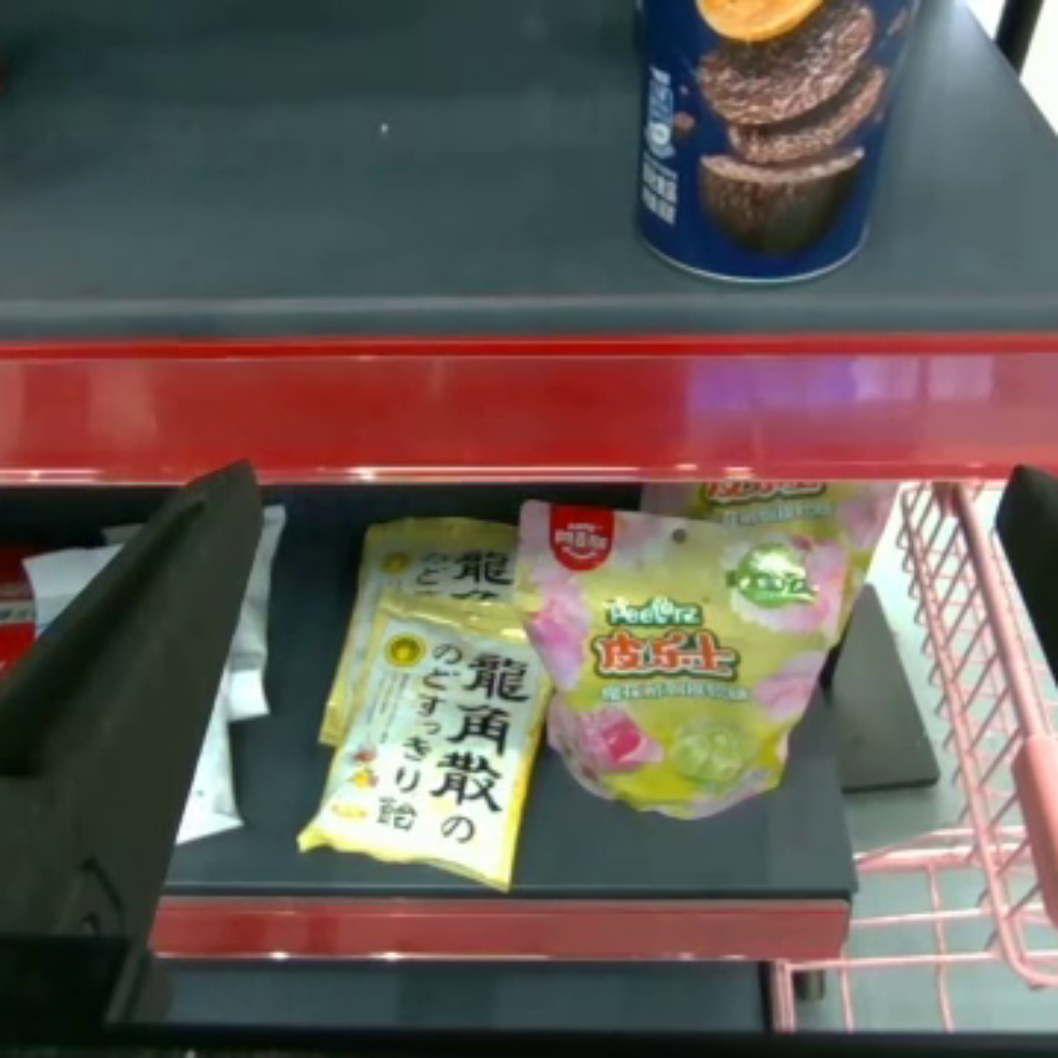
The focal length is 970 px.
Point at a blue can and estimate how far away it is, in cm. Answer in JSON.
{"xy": [762, 133], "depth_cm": 22.9}
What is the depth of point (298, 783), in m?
0.619
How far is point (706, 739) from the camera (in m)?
0.551
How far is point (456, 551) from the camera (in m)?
0.719
